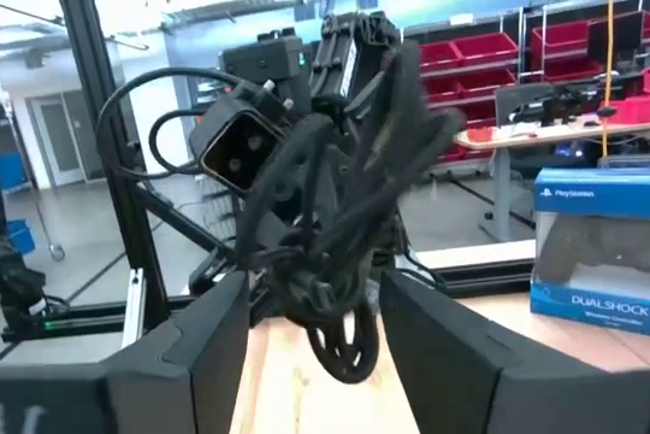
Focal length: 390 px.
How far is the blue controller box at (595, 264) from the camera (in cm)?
46.9
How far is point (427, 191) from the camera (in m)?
3.83
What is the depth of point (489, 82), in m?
3.60
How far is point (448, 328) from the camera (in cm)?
7.1
